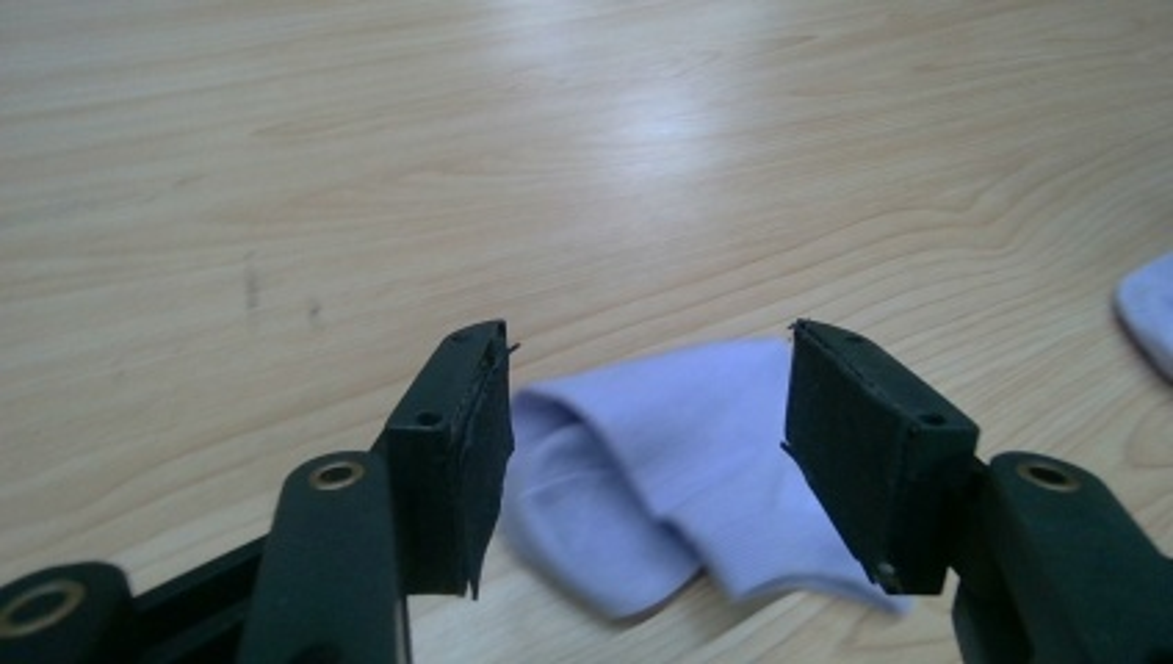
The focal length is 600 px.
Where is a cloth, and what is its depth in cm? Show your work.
Pixel: (657, 491)
Endpoints: (701, 347), (705, 569)
Span in pixels = √((705 - 701)² + (569 - 347)²) = 222 px
True span ≈ 7.1 cm
Depth = focal length × true span / span in pixels = 600 × 7.1 / 222 = 19.2 cm
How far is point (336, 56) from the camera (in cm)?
32.2
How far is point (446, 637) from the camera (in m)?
0.16
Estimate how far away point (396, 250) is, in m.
0.24
